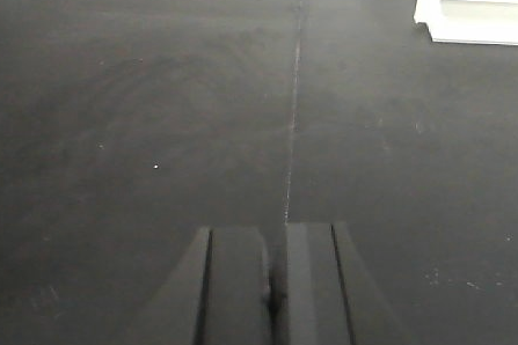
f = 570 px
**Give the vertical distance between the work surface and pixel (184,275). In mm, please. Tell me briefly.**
Its height is 167 mm.

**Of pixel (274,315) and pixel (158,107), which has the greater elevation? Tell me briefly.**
Pixel (274,315) is higher.

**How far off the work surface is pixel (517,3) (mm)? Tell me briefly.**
Its height is 50 mm.

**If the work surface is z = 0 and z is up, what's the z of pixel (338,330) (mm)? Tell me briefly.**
It's 172 mm up.

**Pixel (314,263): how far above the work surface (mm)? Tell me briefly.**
It's 169 mm up.

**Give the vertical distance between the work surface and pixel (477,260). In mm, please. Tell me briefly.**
Its height is 0 mm.

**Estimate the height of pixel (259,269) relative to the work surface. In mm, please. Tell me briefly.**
It's 168 mm up.

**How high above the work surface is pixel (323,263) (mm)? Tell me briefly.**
It's 169 mm up.

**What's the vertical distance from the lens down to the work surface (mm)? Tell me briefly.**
The camera is at 240 mm.

